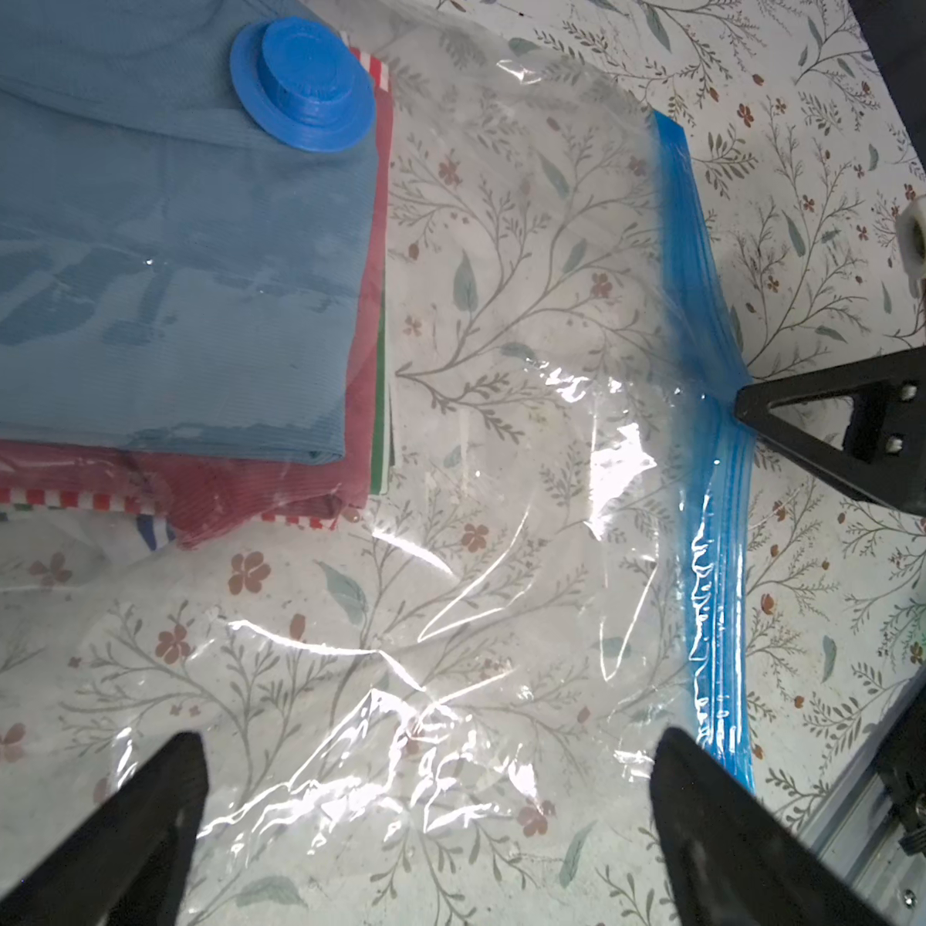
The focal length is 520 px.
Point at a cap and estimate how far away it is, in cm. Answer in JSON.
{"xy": [300, 82], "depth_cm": 17.8}
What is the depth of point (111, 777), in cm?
18.6
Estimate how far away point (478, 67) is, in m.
0.297
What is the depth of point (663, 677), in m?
0.278
